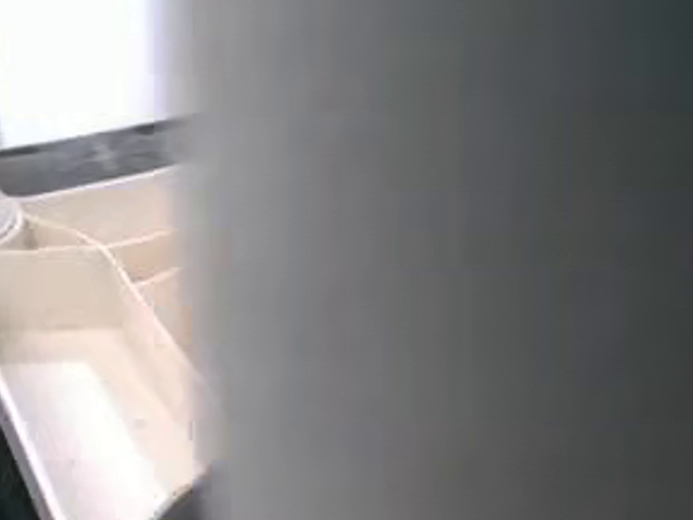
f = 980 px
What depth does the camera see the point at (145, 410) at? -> ~323mm
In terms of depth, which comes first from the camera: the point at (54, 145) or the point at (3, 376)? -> the point at (3, 376)
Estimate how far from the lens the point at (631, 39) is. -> ~39mm
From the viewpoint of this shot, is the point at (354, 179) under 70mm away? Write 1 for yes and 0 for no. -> 1
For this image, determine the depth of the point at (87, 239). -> ~403mm
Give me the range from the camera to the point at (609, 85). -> ~40mm
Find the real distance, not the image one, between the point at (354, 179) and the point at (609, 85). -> ~12mm
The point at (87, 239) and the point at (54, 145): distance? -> ~160mm
